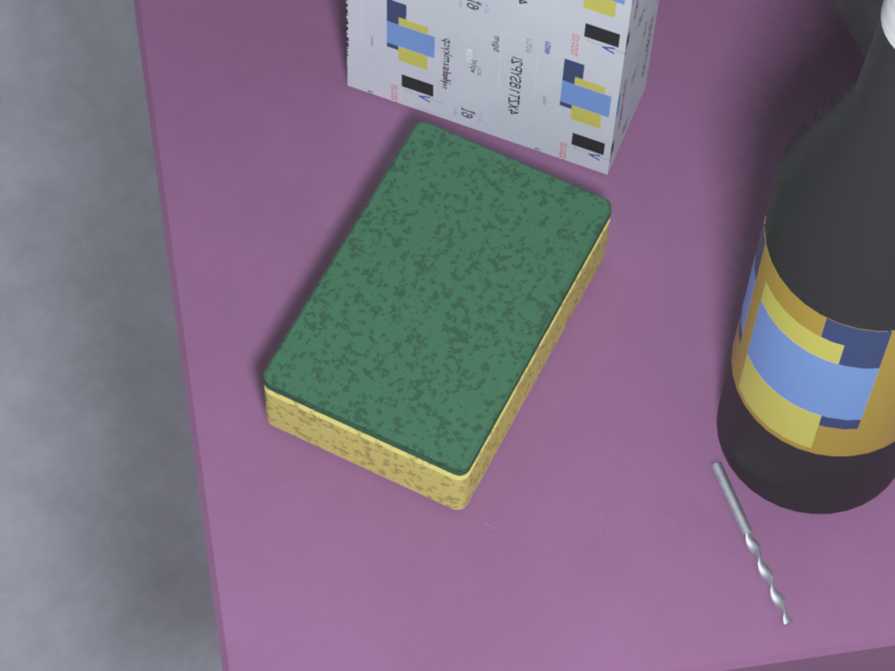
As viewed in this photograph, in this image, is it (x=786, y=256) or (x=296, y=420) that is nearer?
(x=786, y=256)

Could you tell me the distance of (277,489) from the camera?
31.07 inches

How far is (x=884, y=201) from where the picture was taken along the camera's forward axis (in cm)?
65.2

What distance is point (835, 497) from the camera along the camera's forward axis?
2.557 feet

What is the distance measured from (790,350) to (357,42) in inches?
7.93

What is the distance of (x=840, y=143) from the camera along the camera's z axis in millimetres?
653

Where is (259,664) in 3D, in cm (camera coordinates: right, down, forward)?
(-5.6, 9.8, 76.1)

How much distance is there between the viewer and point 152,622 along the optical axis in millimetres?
1481

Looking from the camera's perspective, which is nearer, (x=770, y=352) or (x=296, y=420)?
(x=770, y=352)

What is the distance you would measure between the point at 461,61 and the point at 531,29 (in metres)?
0.037

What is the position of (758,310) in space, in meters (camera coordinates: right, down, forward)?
(0.087, -0.007, 0.722)

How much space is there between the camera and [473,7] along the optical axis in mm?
798

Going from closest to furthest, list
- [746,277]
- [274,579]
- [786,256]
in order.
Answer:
1. [786,256]
2. [274,579]
3. [746,277]

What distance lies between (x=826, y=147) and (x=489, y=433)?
0.525 ft

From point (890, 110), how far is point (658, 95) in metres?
0.238

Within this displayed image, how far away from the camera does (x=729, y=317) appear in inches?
32.39

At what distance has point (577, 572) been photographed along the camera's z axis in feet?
2.552

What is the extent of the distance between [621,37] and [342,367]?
0.430ft

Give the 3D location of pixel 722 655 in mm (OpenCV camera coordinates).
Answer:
(82, 95, 766)

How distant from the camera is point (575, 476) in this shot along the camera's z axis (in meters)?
0.794

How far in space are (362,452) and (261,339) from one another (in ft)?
0.190

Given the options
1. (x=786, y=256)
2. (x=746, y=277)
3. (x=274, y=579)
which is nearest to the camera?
(x=786, y=256)

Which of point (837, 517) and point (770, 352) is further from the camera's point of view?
point (837, 517)
